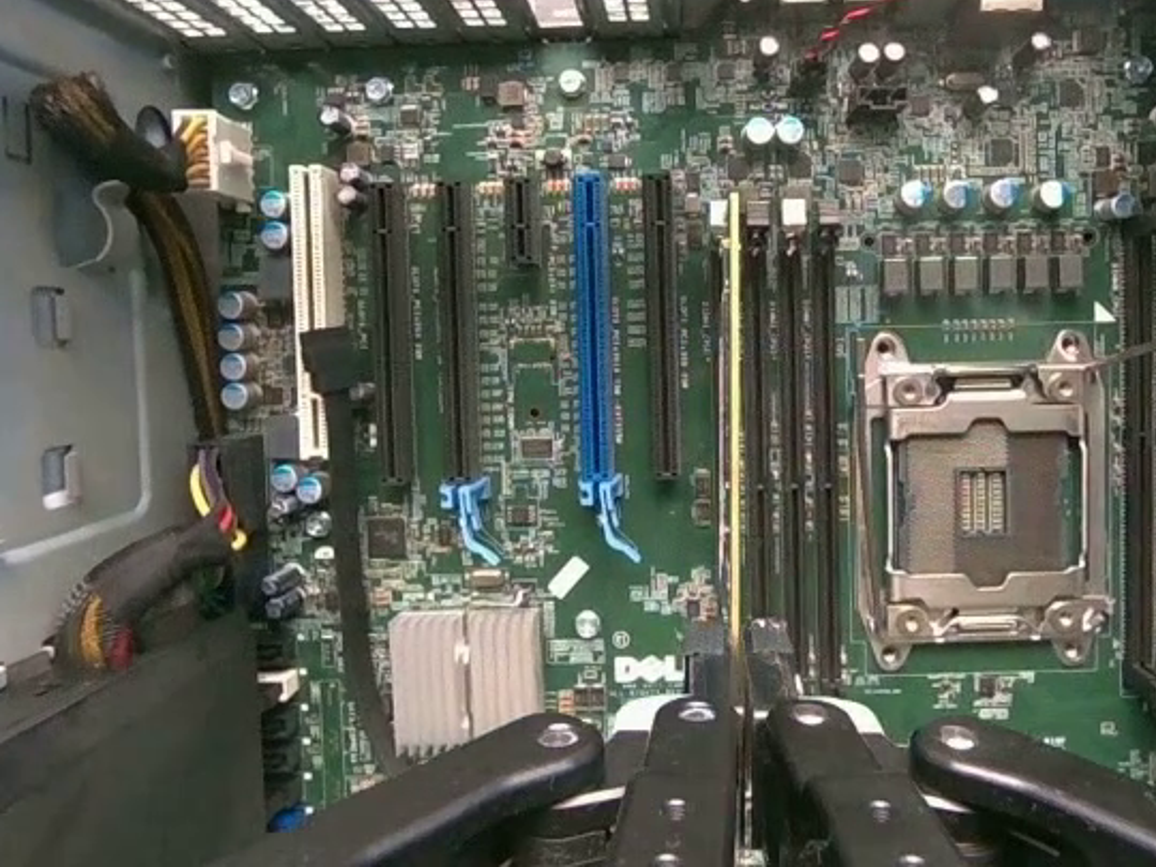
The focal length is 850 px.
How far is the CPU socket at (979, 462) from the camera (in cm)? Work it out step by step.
Actual span ≈ 8.4 cm
Endpoints: (977, 365), (983, 641)
Apparent span = √((983 - 977)² + (641 - 365)²) = 276 px
Distance = focal length · actual span / apparent span = 850 · 8.4 / 276 = 25.9 cm
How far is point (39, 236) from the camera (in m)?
0.197
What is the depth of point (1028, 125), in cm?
25.4
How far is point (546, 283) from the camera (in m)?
0.258
